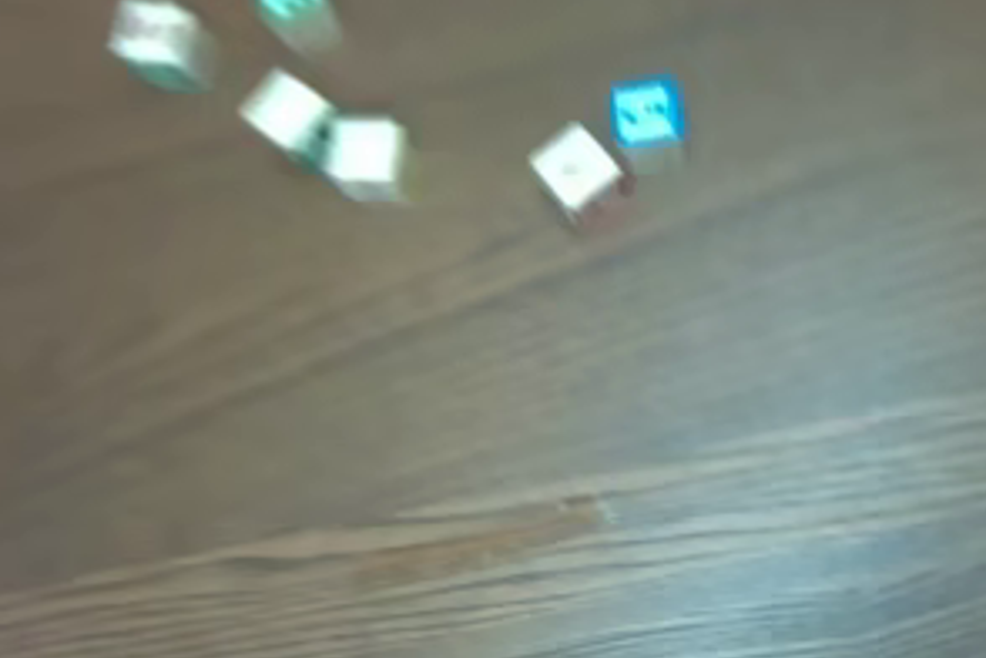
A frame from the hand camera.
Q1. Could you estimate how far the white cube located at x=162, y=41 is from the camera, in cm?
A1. 53.7

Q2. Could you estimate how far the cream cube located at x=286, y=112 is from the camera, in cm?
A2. 52.0

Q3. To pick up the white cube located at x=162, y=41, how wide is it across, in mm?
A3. 48

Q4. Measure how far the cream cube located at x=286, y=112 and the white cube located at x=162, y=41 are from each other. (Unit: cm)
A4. 8.0

